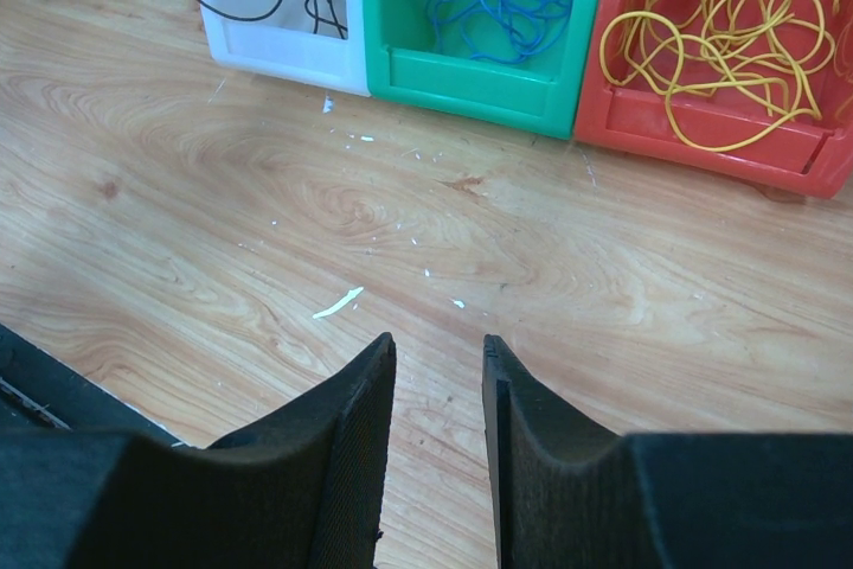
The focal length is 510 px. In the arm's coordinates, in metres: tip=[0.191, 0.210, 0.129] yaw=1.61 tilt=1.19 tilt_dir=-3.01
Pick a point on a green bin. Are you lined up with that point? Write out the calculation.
Green bin: at (519, 95)
Spot straight below the gripper: (504, 390)
Error right in the picture ≈ 0.019 m
Error up in the picture ≈ 0.142 m
Picture right, in the arm's axes = (cos(yaw), sin(yaw)) = (cos(1.61), sin(1.61)) = (-0.039, 0.999)
Picture up, in the arm's axes = (-sin(yaw), cos(yaw)) = (-0.999, -0.039)
Move = error right * picture right + error up * picture up = 0.019 * (-0.039, 0.999) + 0.142 * (-0.999, -0.039) = (-0.143, 0.013) m
New position = tip + move = (0.191, 0.210) + (-0.143, 0.013) = (0.048, 0.223) m
Distance to move = sqrt((-0.143)^2 + 0.013^2) = 0.144 m
Lined up (within 0.02 m)? 0.144 >= 0.02, so no
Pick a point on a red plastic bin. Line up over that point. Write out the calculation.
Red plastic bin: at (802, 160)
Spot straight below the gripper: (504, 390)
Error right in the picture ≈ 0.140 m
Error up in the picture ≈ 0.092 m
Picture right, in the arm's axes = (cos(yaw), sin(yaw)) = (cos(1.61), sin(1.61)) = (-0.039, 0.999)
Picture up, in the arm's axes = (-sin(yaw), cos(yaw)) = (-0.999, -0.039)
Move = error right * picture right + error up * picture up = 0.140 * (-0.039, 0.999) + 0.092 * (-0.999, -0.039) = (-0.097, 0.136) m
New position = tip + move = (0.191, 0.210) + (-0.097, 0.136) = (0.094, 0.346) m
Distance to move = sqrt((-0.097)^2 + 0.136^2) = 0.167 m
Lined up already (within 0.02 m)? 0.167 >= 0.02, so no
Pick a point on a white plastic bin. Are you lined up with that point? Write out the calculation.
White plastic bin: at (271, 46)
Spot straight below the gripper: (504, 390)
Error right in the picture ≈ -0.130 m
Error up in the picture ≈ 0.204 m
Picture right, in the arm's axes = (cos(yaw), sin(yaw)) = (cos(1.61), sin(1.61)) = (-0.039, 0.999)
Picture up, in the arm's axes = (-sin(yaw), cos(yaw)) = (-0.999, -0.039)
Move = error right * picture right + error up * picture up = -0.130 * (-0.039, 0.999) + 0.204 * (-0.999, -0.039) = (-0.199, -0.138) m
New position = tip + move = (0.191, 0.210) + (-0.199, -0.138) = (-0.008, 0.072) m
Distance to move = sqrt((-0.199)^2 + (-0.138)^2) = 0.242 m
Lined up (within 0.02 m)? 0.242 >= 0.02, so no
